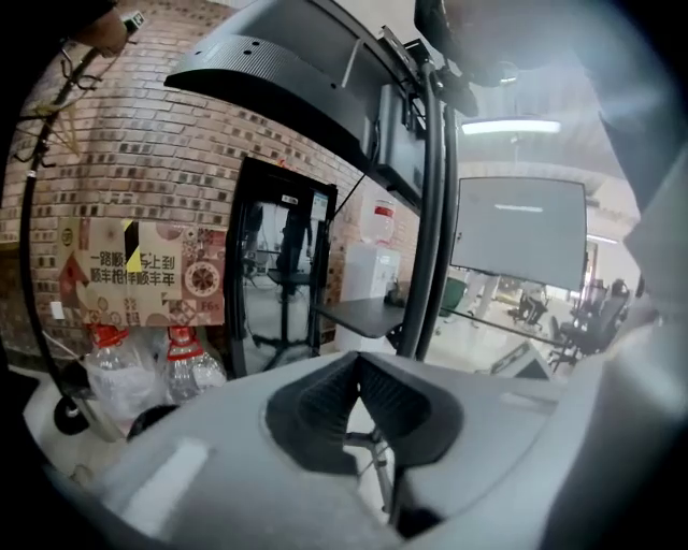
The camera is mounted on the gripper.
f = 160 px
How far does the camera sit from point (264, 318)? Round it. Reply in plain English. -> Relative to the camera, point (264, 318) sits at a depth of 19 inches.
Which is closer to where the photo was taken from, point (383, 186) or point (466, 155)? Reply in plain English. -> Of point (383, 186) and point (466, 155), the one in front from the camera's view is point (383, 186).
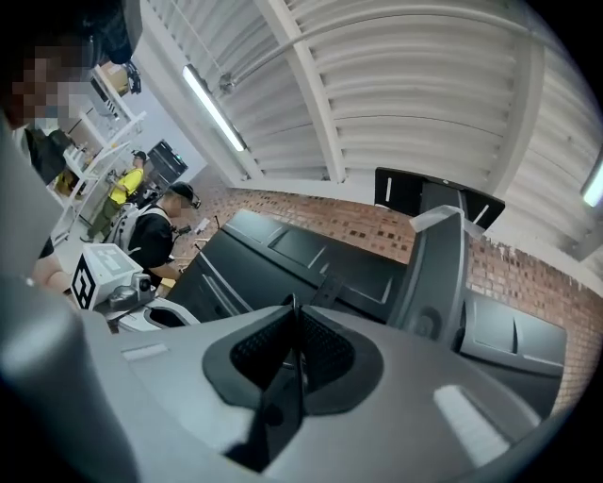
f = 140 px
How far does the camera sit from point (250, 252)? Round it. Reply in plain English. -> Relative to the camera, point (250, 252) sits at a depth of 14 inches.
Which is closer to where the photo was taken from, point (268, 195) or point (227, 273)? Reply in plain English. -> Of point (268, 195) and point (227, 273), the one in front from the camera's view is point (227, 273).
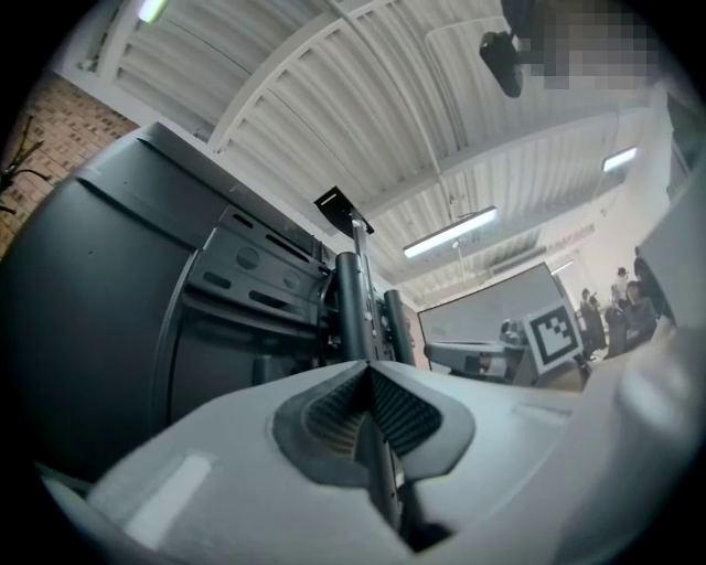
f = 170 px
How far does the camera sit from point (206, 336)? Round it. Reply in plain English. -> Relative to the camera, point (206, 336) sits at a depth of 6 inches.
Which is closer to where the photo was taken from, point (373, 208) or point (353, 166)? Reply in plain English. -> Of point (373, 208) and point (353, 166), the one in front from the camera's view is point (353, 166).
